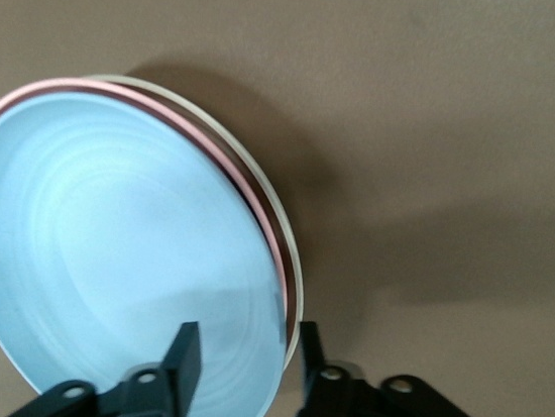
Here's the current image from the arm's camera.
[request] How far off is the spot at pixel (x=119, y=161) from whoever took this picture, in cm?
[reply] 18.5
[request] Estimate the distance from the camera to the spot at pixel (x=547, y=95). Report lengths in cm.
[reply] 13.6
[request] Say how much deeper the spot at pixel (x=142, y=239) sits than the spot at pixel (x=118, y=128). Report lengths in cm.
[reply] 2.8
